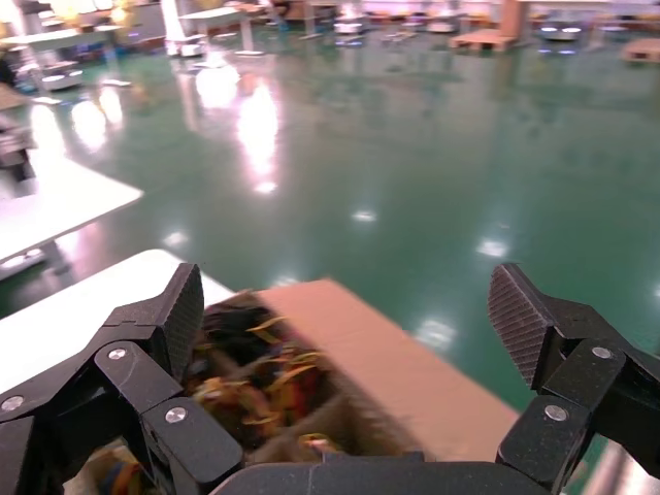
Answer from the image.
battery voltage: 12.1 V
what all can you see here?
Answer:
i can see a black gripper, an open cardboard box with colorful wires or cables in it, white tables, a shiny green floor, and some blurry equipment and wooden pallets in the back.
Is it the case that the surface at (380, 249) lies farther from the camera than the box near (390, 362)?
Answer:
Yep.
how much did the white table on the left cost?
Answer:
i can't tell the table's price from a photo.
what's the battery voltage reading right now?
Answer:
the battery is reading 12.1 V.
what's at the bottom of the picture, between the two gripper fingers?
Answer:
an open cardboard box with dividers
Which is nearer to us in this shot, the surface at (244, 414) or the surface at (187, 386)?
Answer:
surface at (244, 414)
